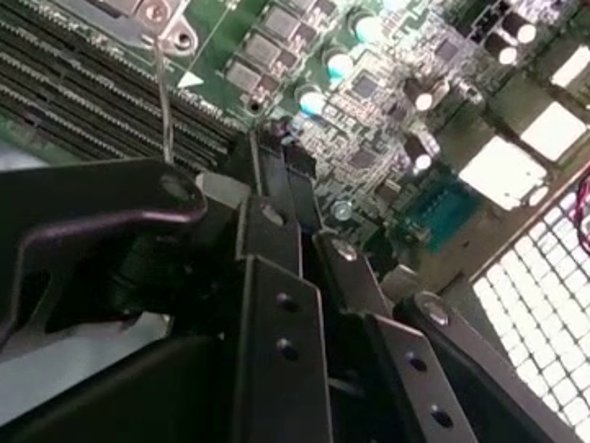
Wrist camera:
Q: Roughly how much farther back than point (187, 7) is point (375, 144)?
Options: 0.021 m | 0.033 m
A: 0.033 m
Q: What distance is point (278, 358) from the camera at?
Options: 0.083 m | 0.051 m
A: 0.083 m
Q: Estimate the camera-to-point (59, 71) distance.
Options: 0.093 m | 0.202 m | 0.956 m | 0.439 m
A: 0.202 m
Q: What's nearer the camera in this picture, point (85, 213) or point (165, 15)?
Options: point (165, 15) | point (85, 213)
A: point (85, 213)
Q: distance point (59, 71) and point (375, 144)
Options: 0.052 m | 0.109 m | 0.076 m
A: 0.109 m
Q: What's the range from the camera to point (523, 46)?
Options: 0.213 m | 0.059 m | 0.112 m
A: 0.213 m
